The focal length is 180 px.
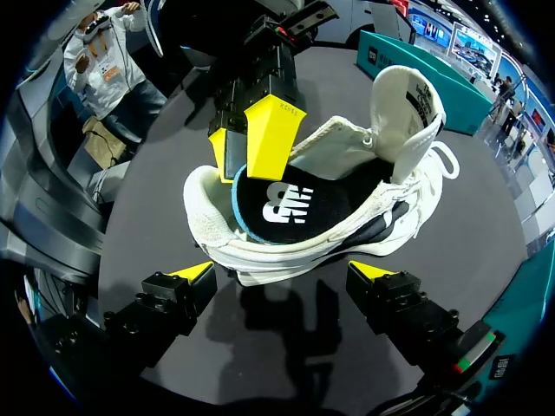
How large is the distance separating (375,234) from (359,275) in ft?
0.154

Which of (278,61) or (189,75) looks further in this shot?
(189,75)

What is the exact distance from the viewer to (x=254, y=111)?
90 millimetres

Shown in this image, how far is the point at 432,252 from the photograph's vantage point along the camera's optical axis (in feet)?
0.564

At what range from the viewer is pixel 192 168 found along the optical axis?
0.856ft

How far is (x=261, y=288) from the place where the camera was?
0.174 m

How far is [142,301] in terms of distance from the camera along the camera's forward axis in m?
0.054

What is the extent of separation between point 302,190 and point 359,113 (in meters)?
0.265

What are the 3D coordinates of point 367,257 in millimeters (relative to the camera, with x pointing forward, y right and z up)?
(181, 95, -64)

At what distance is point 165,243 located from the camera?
0.662 ft

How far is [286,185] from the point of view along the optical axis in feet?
0.460

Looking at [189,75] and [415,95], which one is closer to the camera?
[415,95]

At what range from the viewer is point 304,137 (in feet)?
0.913

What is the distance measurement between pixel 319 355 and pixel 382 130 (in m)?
0.214

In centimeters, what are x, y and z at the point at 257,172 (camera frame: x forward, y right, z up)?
(9.3, -1.2, 1.4)

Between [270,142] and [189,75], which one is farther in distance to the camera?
[189,75]

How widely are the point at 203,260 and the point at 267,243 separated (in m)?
0.119

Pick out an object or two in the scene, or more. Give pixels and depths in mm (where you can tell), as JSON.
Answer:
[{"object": "padded white tongue", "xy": [403, 99], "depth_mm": 86}, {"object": "insole", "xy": [286, 209]}]
